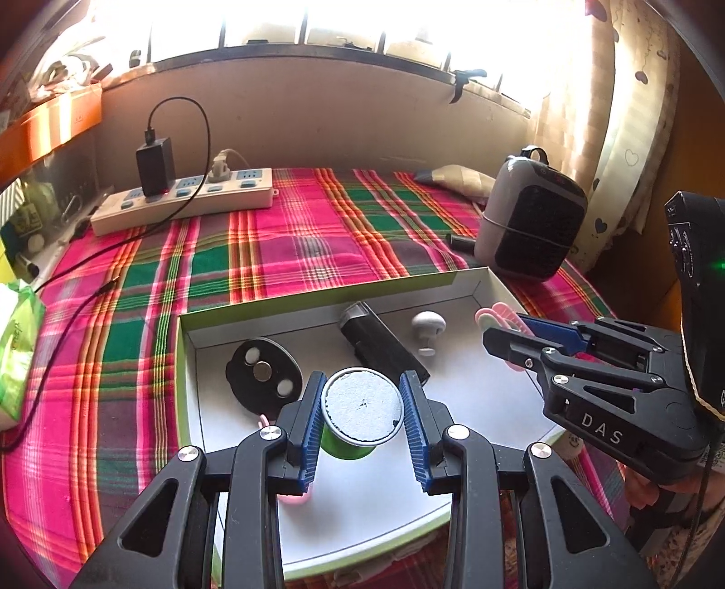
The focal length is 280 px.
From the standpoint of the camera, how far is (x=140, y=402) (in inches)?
5.09

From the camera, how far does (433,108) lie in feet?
1.409

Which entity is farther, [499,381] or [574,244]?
[574,244]

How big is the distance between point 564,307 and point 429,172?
0.312m

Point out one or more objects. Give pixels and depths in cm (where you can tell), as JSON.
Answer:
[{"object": "plaid-covered bench", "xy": [295, 245], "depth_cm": 25.5}, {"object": "green thread spool", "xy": [360, 415]}, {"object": "shallow white box", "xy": [317, 301], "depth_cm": 17.7}]

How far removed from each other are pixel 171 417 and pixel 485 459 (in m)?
0.164

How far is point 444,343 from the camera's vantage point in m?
0.204

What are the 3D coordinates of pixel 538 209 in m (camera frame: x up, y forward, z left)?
(0.095, 0.217, -0.169)

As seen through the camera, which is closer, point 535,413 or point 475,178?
point 535,413

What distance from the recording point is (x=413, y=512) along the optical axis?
4.75 inches

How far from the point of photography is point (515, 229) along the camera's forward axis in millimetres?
235

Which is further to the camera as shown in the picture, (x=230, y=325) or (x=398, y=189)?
(x=398, y=189)

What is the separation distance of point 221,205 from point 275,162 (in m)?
0.214

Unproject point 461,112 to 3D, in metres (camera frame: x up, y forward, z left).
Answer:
(0.399, 0.440, -0.200)

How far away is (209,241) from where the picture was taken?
24.2 centimetres

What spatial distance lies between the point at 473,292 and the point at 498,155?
501 mm

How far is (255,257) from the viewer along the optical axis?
0.774ft

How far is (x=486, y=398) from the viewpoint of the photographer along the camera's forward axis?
0.178 m
